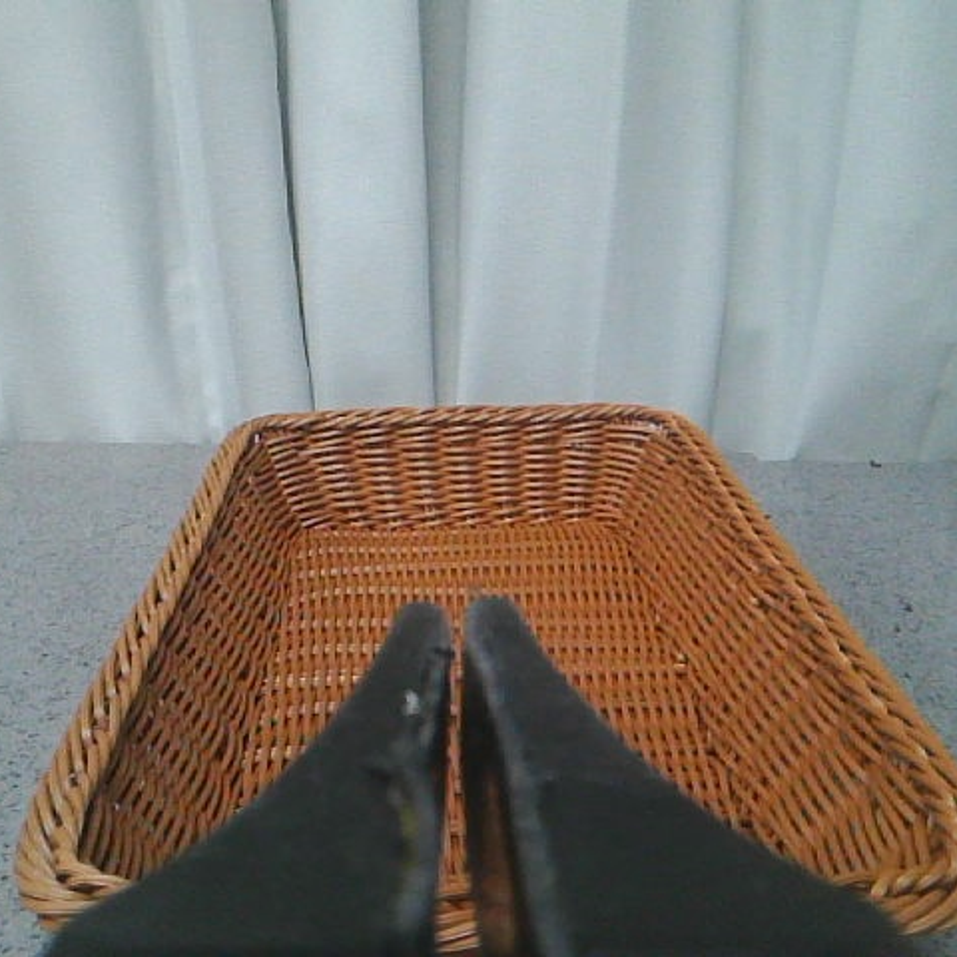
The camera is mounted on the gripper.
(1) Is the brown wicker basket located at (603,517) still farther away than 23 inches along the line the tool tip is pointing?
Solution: No.
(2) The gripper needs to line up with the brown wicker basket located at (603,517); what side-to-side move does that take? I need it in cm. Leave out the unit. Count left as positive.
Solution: -8.6
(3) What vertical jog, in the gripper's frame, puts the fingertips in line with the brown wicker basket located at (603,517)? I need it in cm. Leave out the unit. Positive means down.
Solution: 15.0
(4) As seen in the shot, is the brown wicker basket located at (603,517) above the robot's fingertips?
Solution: Yes.
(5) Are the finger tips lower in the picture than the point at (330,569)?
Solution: Yes.
